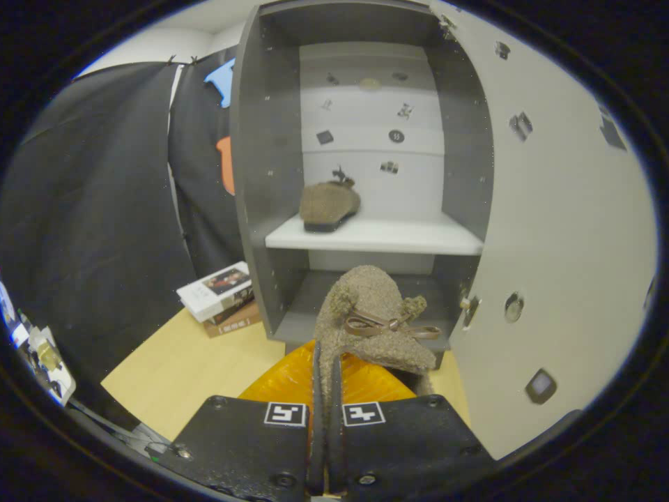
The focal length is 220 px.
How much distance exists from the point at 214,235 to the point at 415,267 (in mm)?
833

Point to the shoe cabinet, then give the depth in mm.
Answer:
(270,174), 364 mm

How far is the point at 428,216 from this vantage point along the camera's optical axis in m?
0.52

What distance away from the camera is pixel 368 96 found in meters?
0.44

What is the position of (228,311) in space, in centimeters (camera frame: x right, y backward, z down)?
(-29.0, -55.1, 19.2)

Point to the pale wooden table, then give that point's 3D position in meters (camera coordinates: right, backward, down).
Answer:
(175, 369), at (-0.395, -0.377, 0.347)

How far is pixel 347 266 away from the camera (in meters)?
0.64

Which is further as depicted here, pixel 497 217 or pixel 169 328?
pixel 169 328

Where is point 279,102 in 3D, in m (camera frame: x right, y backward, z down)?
(-0.107, -0.349, -0.351)

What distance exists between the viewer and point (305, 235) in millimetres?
372

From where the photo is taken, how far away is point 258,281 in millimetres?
350

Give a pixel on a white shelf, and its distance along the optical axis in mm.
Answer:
(385,238), 358 mm

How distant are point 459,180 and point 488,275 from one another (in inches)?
9.99

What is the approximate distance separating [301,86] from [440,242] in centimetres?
56.4

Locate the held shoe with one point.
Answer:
(367, 314)

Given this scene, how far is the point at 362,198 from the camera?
21.89 inches

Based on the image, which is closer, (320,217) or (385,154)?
(320,217)

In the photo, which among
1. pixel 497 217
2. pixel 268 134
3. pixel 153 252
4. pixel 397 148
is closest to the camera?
pixel 497 217

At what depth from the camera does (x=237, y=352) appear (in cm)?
48.1

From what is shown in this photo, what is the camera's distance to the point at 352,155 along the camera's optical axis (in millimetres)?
513

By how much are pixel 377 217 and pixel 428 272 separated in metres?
0.26
